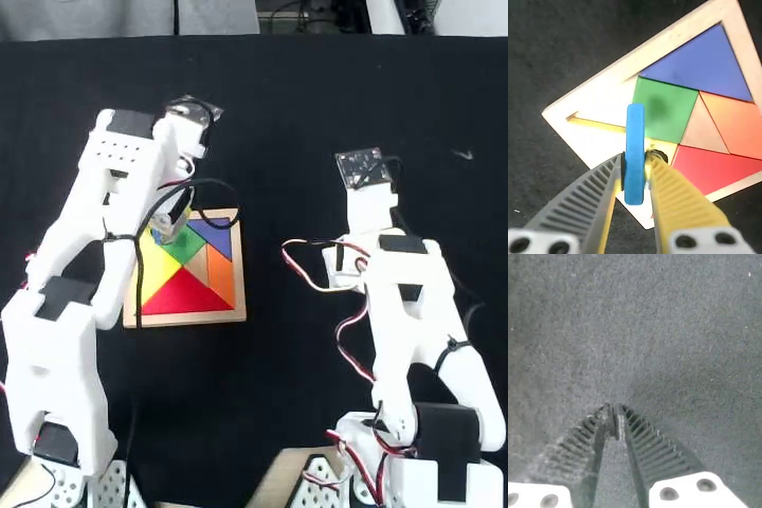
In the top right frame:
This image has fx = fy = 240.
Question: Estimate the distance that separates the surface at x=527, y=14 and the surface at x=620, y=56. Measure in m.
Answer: My estimate is 0.05 metres.

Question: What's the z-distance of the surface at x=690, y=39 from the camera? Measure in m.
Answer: Depth: 0.12 metres.

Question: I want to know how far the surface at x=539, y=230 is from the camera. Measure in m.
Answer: That's 0.08 metres.

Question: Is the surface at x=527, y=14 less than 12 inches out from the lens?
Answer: Yes.

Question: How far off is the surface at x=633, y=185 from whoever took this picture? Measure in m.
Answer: That's 0.12 metres.

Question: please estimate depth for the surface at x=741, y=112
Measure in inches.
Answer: It's roughly 6 inches from the lens.

